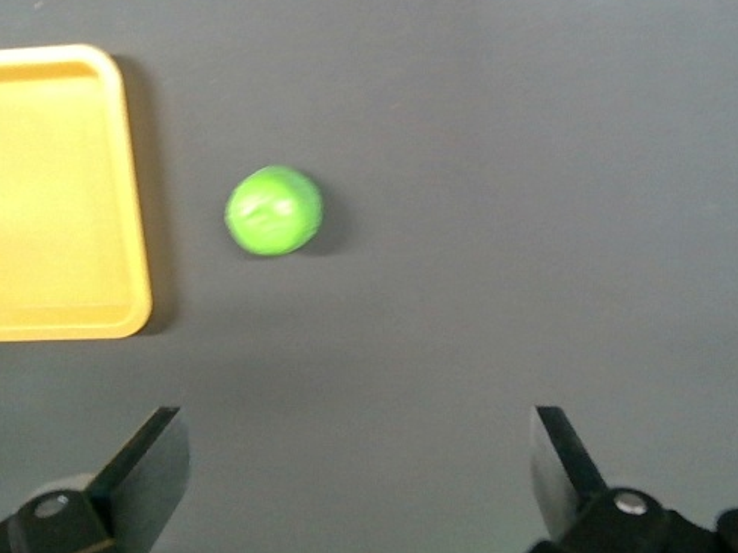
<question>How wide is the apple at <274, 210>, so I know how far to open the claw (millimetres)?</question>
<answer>82 millimetres</answer>
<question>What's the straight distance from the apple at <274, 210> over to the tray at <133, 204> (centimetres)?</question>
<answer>14.3 centimetres</answer>
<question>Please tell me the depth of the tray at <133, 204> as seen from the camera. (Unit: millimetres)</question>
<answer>519 millimetres</answer>
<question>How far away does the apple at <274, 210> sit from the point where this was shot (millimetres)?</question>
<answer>473 millimetres</answer>
